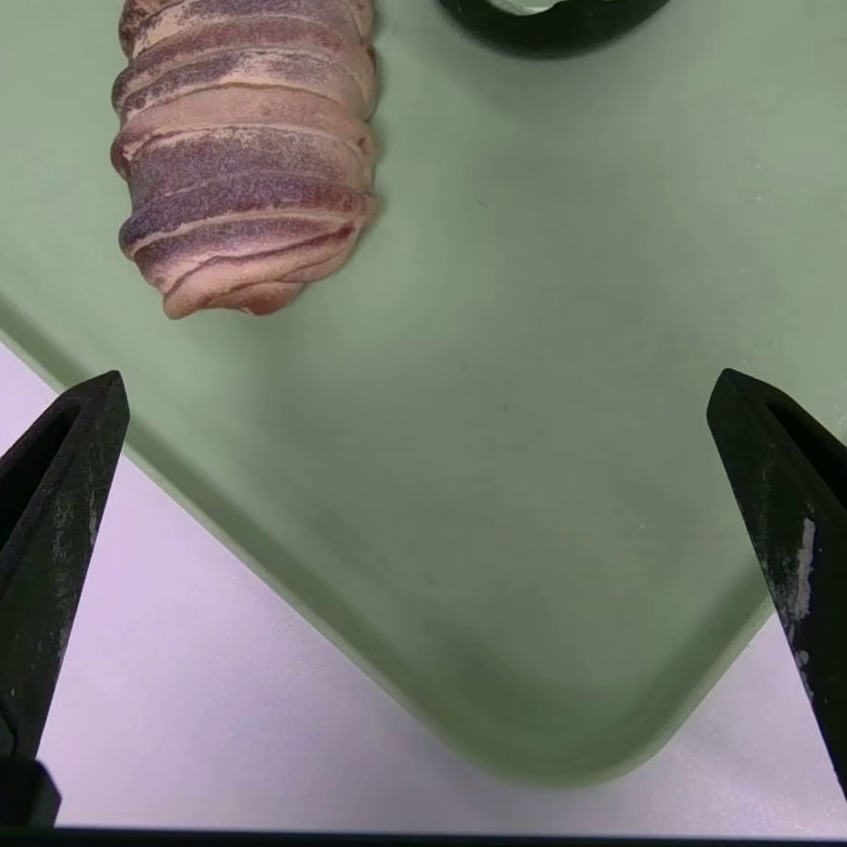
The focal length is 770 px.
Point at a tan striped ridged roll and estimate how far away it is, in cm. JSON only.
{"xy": [246, 80], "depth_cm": 17.9}
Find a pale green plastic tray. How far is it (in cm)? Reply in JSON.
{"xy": [774, 192], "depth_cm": 19.0}
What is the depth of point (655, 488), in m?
0.186
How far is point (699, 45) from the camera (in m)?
0.200
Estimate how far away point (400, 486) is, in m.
0.200
